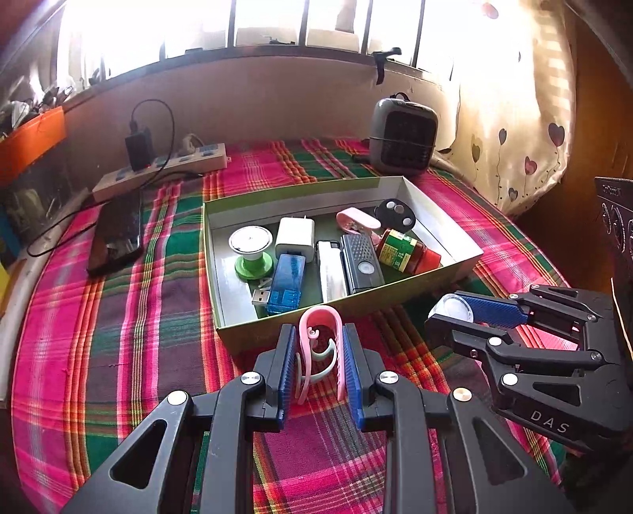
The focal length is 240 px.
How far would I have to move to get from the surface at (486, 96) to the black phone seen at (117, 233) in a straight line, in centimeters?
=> About 78.1 cm apart.
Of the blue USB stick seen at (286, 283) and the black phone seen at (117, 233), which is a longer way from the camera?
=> Looks like the black phone.
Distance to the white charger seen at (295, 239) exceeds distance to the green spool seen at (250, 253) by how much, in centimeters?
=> 3.0 cm, approximately.
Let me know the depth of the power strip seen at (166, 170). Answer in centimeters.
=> Approximately 31.4 cm.
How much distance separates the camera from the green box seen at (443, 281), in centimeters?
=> About 19.9 cm from the camera.
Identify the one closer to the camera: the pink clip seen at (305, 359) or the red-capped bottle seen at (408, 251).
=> The nearer one is the pink clip.
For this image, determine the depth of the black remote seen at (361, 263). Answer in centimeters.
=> The depth is 18.8 cm.
